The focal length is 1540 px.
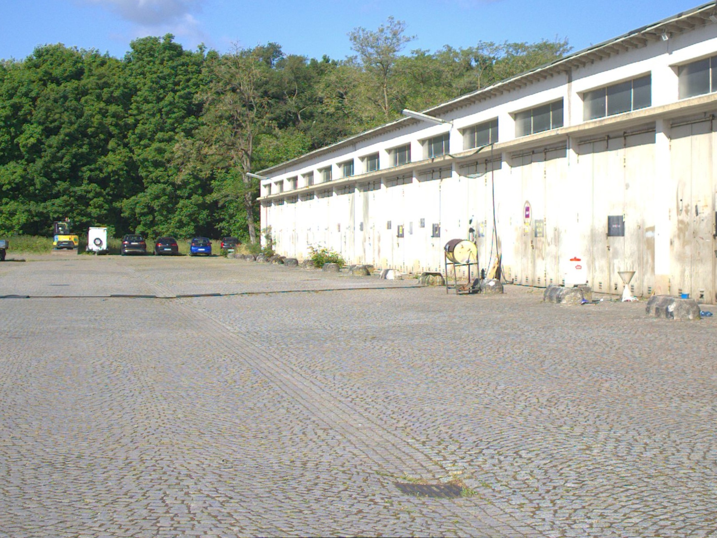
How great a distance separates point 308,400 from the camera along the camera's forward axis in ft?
48.3

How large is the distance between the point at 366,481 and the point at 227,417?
3.29 meters

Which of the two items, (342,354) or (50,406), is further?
(342,354)

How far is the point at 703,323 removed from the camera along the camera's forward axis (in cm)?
2428

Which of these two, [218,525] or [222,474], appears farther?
[222,474]

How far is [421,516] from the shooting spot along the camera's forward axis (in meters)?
8.70

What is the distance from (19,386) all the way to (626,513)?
26.7 feet

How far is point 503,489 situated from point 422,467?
1.00 meters

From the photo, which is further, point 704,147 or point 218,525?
point 704,147

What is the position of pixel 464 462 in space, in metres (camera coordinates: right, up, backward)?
(0.74, -1.33, -10.70)

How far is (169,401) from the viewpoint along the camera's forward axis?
14.1 metres

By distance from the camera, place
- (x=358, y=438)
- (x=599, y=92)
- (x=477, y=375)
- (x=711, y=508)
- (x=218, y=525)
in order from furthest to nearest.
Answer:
(x=599, y=92)
(x=477, y=375)
(x=358, y=438)
(x=711, y=508)
(x=218, y=525)

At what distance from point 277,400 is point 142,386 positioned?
1.62 m

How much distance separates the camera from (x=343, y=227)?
75134 millimetres

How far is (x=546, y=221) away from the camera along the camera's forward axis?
135 feet

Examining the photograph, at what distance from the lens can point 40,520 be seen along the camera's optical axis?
8055mm

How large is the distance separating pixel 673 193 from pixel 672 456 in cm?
2161

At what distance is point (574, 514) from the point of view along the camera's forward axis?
28.9 ft

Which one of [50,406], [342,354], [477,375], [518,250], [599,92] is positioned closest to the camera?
[50,406]

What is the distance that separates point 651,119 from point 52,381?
20110 mm

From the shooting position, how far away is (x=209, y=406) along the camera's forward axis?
13837 millimetres

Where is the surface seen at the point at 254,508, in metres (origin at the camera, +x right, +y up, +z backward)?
(-0.58, -1.33, -8.61)

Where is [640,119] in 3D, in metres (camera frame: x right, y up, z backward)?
(6.16, 3.23, -33.54)
